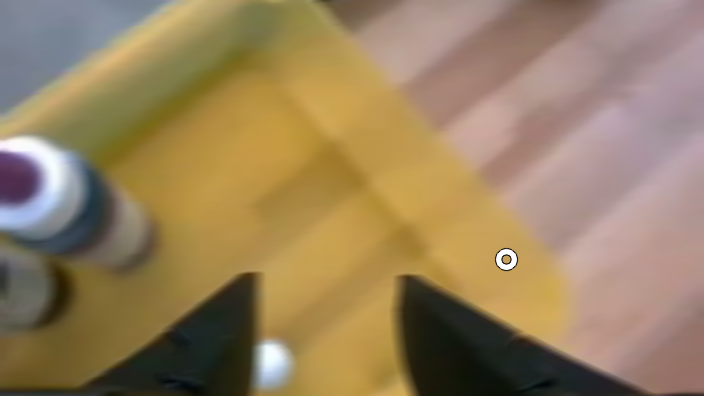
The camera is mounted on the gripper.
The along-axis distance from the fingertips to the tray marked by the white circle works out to 115 millimeters.
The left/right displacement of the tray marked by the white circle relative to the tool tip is 96 millimeters right.
